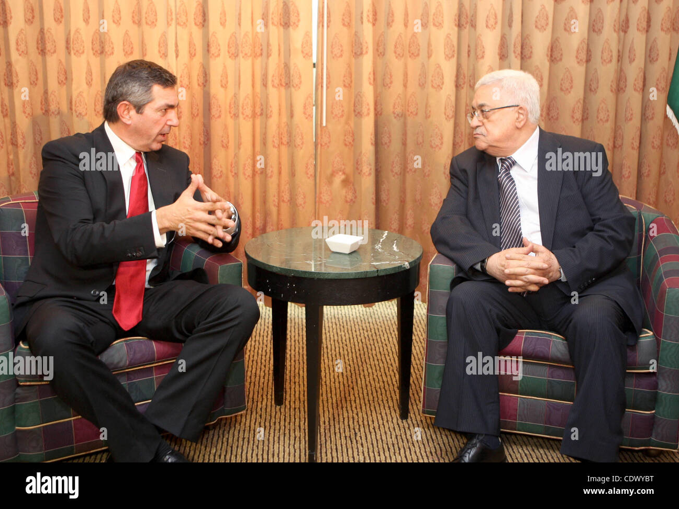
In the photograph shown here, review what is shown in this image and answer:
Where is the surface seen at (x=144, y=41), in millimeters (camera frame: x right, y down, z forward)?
(-954, -1044, 3137)

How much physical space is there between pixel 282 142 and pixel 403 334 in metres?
1.50

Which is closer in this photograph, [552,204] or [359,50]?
[552,204]

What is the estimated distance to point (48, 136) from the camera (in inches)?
125

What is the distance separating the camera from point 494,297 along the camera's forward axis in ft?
7.18

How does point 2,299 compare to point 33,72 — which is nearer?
point 2,299

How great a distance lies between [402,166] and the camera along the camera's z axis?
3.52 meters

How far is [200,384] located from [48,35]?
2.03 metres

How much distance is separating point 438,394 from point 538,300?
0.48m

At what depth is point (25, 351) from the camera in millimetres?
1906

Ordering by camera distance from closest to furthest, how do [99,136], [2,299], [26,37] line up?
1. [2,299]
2. [99,136]
3. [26,37]

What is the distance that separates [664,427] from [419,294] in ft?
5.72

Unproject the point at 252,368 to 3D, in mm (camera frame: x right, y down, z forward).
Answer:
(-385, 504, 2840)

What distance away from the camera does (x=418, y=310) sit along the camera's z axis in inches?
142

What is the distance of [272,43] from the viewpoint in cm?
329

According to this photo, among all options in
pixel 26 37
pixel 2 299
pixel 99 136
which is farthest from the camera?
pixel 26 37

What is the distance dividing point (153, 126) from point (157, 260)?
0.47 meters

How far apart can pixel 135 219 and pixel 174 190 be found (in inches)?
13.2

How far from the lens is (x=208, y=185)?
3.45 metres

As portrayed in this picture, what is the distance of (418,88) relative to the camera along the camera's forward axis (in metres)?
3.41

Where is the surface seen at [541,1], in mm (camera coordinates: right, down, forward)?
(1039, -1302, 3291)

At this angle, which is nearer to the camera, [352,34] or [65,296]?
[65,296]

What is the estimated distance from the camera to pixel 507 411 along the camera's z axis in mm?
2160
